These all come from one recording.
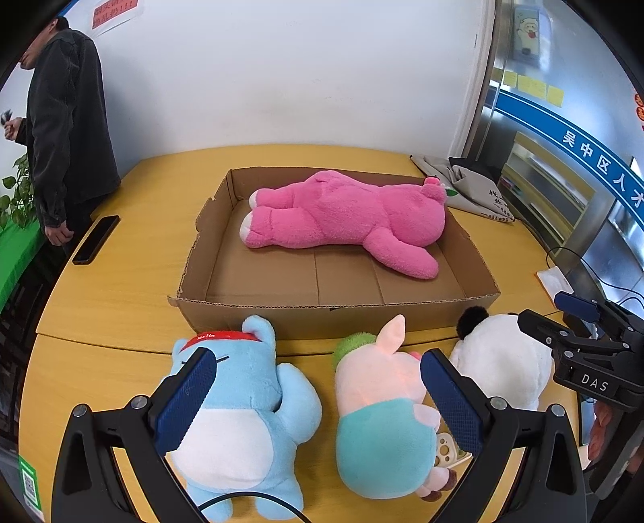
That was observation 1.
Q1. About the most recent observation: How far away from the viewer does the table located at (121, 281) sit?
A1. 13.4 in

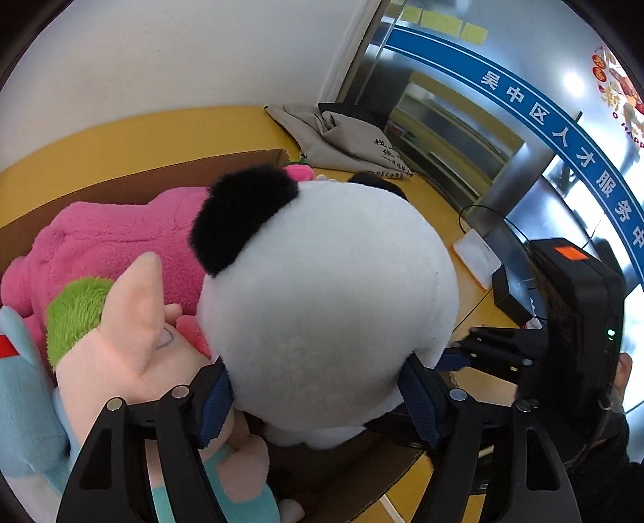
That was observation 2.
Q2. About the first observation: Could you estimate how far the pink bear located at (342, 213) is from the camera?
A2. 14.5 in

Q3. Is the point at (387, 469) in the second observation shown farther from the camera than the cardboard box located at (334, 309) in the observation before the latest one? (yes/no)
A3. no

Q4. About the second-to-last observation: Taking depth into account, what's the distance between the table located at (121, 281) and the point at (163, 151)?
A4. 26.9 in

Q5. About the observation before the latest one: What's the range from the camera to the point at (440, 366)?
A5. 3.5 in

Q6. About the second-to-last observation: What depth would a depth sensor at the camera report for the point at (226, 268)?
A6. 14.9 in

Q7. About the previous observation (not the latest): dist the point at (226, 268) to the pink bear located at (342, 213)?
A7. 8.0 in

